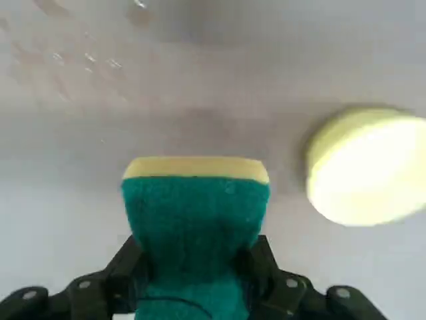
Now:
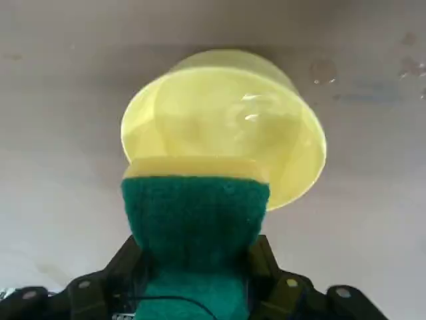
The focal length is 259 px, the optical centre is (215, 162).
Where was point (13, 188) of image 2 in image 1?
[113, 216]
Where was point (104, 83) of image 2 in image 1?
[273, 123]
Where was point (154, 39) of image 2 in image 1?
[329, 96]
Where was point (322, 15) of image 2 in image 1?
out of view
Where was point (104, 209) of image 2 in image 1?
hidden
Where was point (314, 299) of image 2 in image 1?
on the gripper
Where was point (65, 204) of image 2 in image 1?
hidden
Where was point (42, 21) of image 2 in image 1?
[255, 79]
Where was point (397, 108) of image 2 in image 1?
out of view
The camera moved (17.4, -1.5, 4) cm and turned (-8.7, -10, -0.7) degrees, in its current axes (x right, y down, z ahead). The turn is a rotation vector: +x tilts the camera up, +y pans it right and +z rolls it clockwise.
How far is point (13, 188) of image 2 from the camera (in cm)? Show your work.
In image 1: (113, 216)
Lens distortion: small
With the camera's turn undone = (113, 216) rotated by (8.7, 10, 0.7) degrees = (163, 173)
Disparity in x = 163 - 13 = 150 px
Pixels from centre = 163 - 215 = -52 px
Depth = (focal length * move right - pixels from centre * move ahead) / disparity = (259 * 17.4 - (-52) * 4) / 150 = (4506.6 - (-208)) / 150 = 4714.6 / 150 = 31.4 cm
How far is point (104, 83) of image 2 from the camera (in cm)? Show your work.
In image 1: (273, 123)
Lens distortion: small
With the camera's turn undone = (273, 123) rotated by (8.7, 10, 0.7) degrees = (327, 79)
Disparity in x = 327 - 104 = 223 px
Pixels from centre = 327 - 215 = 112 px
Depth = (focal length * move right - pixels from centre * move ahead) / disparity = (259 * 17.4 - 112 * 4) / 223 = (4506.6 - 448) / 223 = 4058.6 / 223 = 18.2 cm
